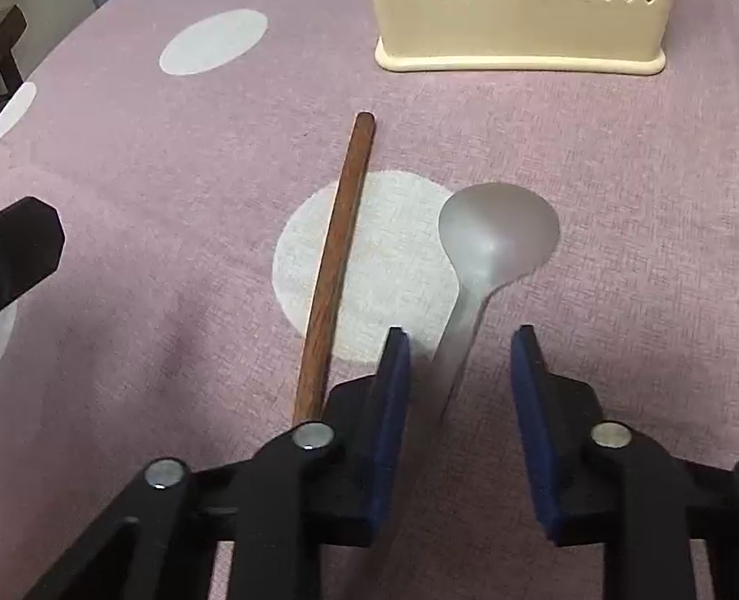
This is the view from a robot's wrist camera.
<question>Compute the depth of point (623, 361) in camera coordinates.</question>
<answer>12.1 centimeters</answer>
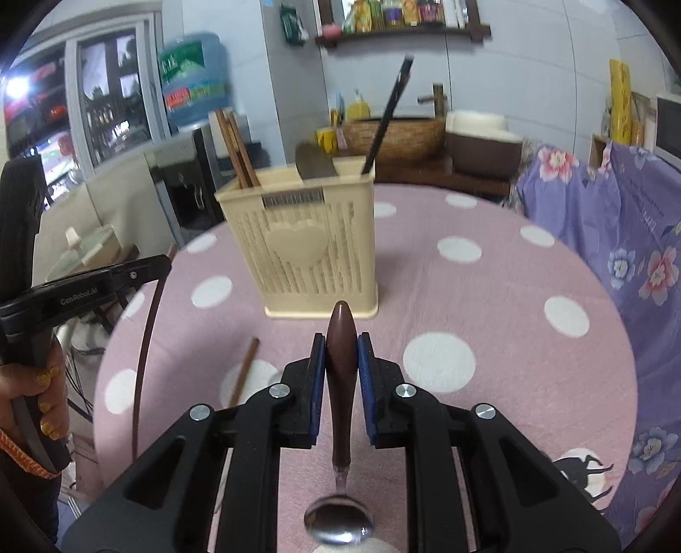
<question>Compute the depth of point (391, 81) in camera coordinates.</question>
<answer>90.9 centimeters</answer>
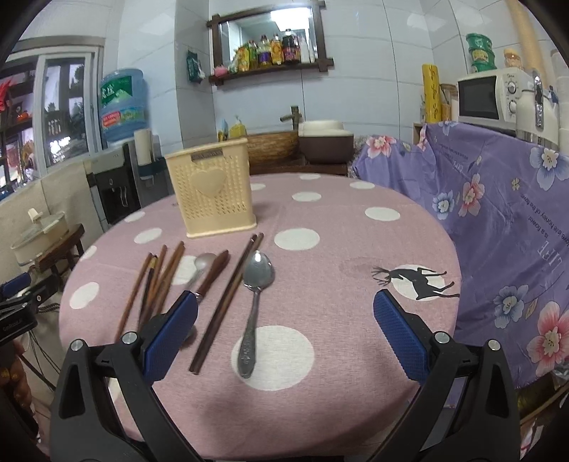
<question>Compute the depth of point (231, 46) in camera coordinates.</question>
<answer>103.2 centimeters</answer>
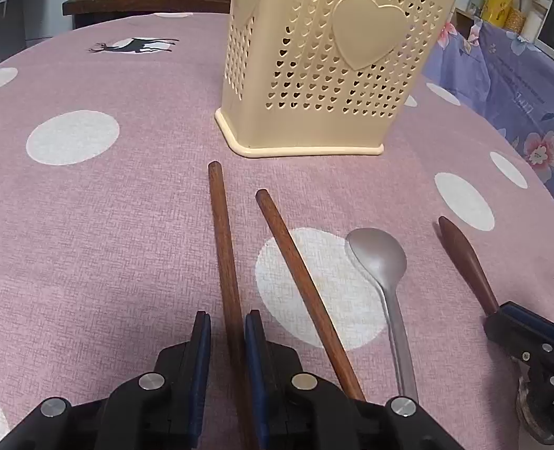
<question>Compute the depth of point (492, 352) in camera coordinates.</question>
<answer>15.3 centimeters</answer>
